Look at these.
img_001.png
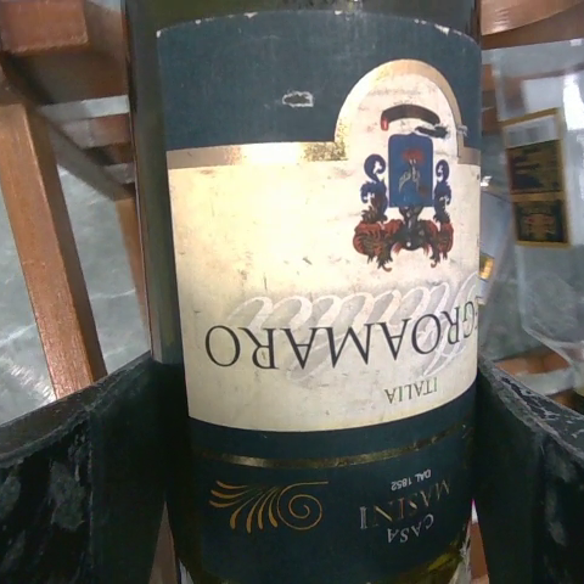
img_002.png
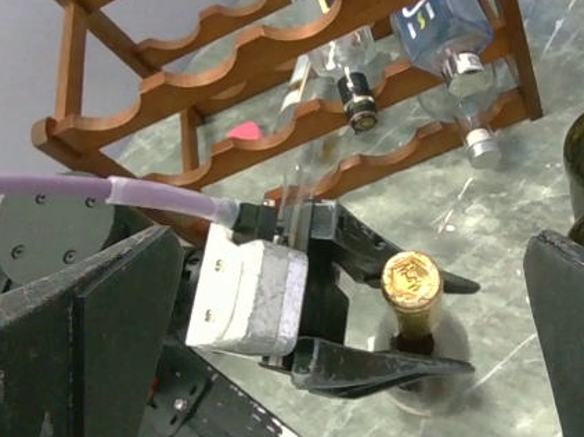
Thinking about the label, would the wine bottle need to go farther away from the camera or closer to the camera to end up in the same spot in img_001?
farther
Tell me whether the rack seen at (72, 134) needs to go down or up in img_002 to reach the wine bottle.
down
